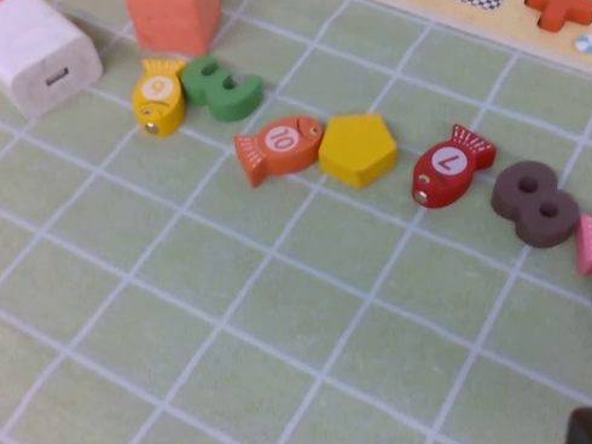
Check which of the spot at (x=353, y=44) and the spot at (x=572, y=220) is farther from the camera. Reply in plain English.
The spot at (x=353, y=44) lies farther out.
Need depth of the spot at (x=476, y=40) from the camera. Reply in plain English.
Estimated at 38.6 cm.
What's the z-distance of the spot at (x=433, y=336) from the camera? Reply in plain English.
29.2 cm or so.
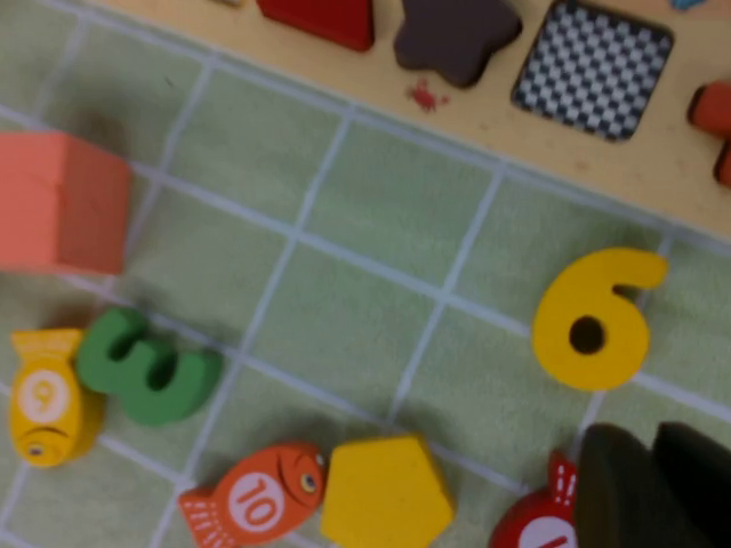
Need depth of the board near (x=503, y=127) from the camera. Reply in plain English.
Estimated at 18.7 cm.
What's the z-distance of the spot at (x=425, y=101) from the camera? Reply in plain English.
19.2 cm or so.
